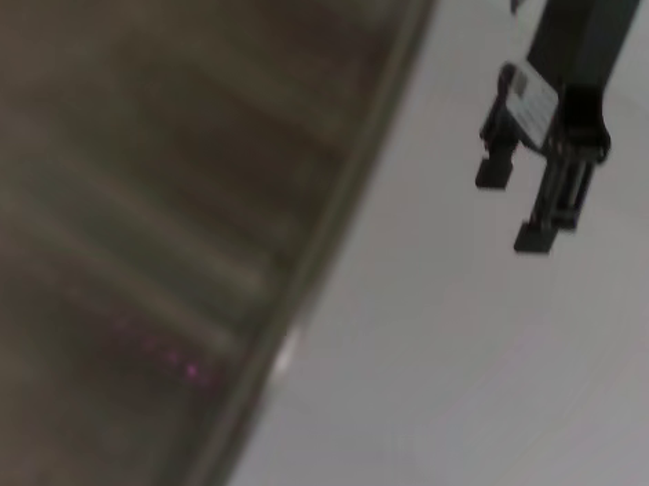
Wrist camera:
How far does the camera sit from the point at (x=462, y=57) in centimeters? 43.5
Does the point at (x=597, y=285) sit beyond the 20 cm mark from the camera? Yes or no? Yes.
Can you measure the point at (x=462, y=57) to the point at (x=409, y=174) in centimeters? 6.7
